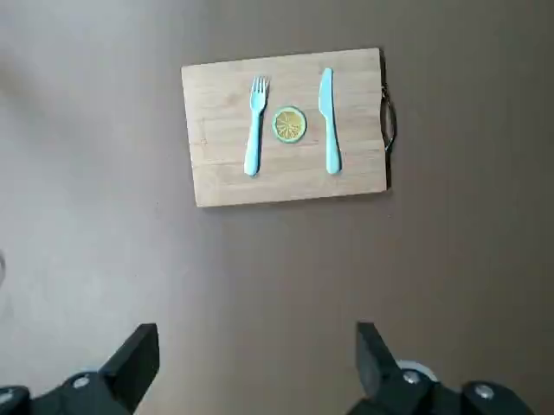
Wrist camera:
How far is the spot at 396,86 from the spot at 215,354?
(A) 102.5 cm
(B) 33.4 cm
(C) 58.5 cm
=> (C)
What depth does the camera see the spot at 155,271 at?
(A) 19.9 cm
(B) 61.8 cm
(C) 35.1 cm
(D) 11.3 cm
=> (B)
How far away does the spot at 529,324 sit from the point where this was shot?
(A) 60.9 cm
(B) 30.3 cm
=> (A)
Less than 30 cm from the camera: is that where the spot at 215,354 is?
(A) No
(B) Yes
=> (A)
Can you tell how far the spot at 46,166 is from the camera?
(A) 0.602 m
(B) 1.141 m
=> (A)
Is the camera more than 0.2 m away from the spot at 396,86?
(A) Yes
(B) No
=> (A)
